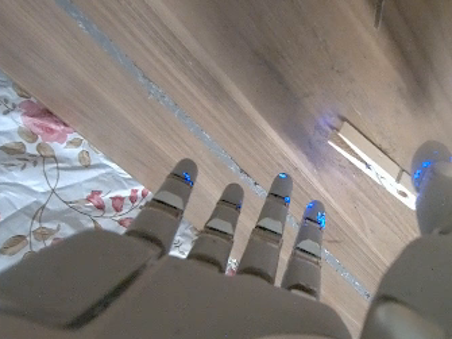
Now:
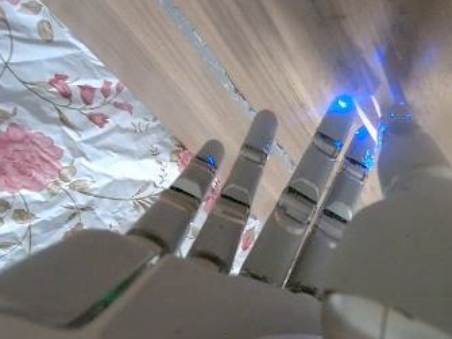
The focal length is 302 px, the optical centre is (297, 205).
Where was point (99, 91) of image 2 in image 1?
[127, 199]
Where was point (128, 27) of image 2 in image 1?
[151, 140]
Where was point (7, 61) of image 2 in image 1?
[54, 187]
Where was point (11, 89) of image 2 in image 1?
[56, 210]
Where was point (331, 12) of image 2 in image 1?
[301, 93]
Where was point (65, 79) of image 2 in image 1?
[99, 193]
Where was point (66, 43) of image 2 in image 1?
[101, 165]
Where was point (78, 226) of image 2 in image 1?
hidden
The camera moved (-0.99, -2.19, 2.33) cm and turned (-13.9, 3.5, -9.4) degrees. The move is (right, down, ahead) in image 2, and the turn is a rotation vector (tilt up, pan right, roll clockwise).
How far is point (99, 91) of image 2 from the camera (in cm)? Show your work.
In image 1: (127, 199)
Lens distortion: small, but non-square pixels can throw off triangulation
Estimated depth: about 40.8 cm
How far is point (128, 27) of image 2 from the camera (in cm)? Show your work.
In image 1: (151, 140)
Lens distortion: small, but non-square pixels can throw off triangulation
Estimated depth: about 26.9 cm
